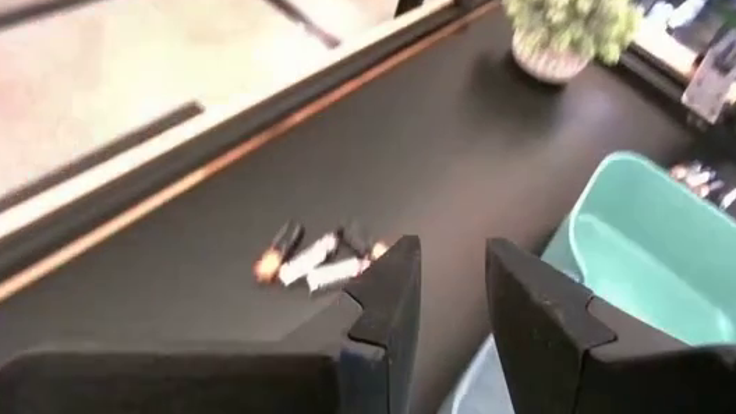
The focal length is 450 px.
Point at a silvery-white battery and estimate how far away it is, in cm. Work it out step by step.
Location: (312, 255)
Edges: (280, 280), (337, 238)
Apparent size = sqrt((337 - 280)**2 + (280 - 238)**2) = 71 px
Real size ~ 5.1 cm
Depth = focal length * real size / apparent size = 450 * 5.1 / 71 = 32.3 cm
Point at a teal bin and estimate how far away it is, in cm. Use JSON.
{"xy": [647, 244], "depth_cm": 42.1}
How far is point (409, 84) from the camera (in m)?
0.48
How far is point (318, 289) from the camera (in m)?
0.32
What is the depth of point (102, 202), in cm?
30.0
